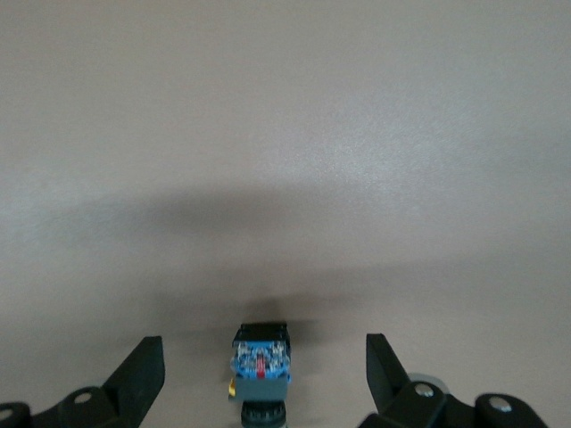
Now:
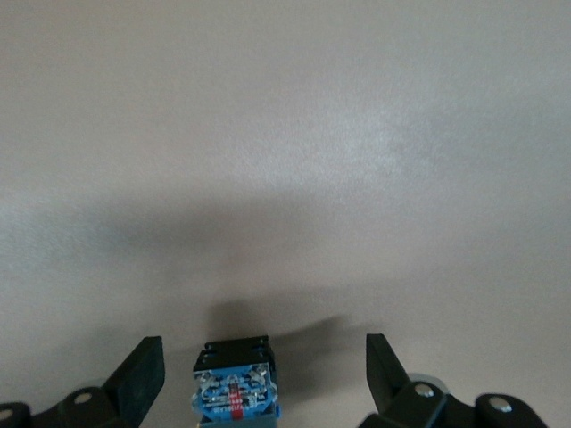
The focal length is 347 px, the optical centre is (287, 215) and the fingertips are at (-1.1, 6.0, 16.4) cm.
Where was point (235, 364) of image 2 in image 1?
[262, 339]
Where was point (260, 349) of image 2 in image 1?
[281, 332]
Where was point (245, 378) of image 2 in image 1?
[269, 350]
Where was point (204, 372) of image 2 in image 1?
[241, 342]
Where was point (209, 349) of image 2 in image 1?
[243, 329]
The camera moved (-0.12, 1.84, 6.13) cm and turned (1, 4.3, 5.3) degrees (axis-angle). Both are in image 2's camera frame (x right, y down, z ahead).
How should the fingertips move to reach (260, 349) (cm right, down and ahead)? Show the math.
Match in image 1: (281, 332)
Lens distortion: small
Corrected for the turn = (281, 332) rotated by (-1, -4.3, -5.3) degrees = (266, 340)
Parallax in y = 340 - 349 = -9 px, too small to triangulate
Depth by eye ≈ 15.8 cm
Right of the camera = (x - centre x) × depth / focal length = (260 - 287) × 15.8 / 347 = -1.2 cm
Down from the camera = (y - centre y) × depth / focal length = (349 - 215) × 15.8 / 347 = 6.1 cm
From the fingertips = (right, down, depth) - fingertips = (-1.2, 6.1, 15.8) - (-1.1, 6.0, 16.4) = (-0.1, 0.1, -0.6) cm
Would the fingertips close on that exact spot? yes
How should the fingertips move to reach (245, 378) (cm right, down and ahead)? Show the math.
Match in image 1: (269, 350)
Lens distortion: small
Corrected for the turn = (269, 350) rotated by (-1, -4.3, -5.3) degrees = (256, 360)
Parallax in y = 360 - 378 = -18 px
Pixels from centre = 360 - 215 = 145 px
Depth = (focal length × move down - pixels from centre × move ahead) / parallax = (347 × 1.84 - 145 × 6.13) / (-18) = (638.48 - 888.85) / (-18) = -250.37 / (-18) = 13.9 cm
Right of the camera = (x - centre x) × depth / focal length = (245 - 287) × 13.9 / 347 = -1.7 cm
Down from the camera = (y - centre y) × depth / focal length = (378 - 215) × 13.9 / 347 = 6.5 cm
From the fingertips = (right, down, depth) - fingertips = (-1.7, 6.5, 13.9) - (-1.1, 6.0, 16.4) = (-0.6, 0.5, -2.5) cm
Would the fingertips close on that exact spot? maybe
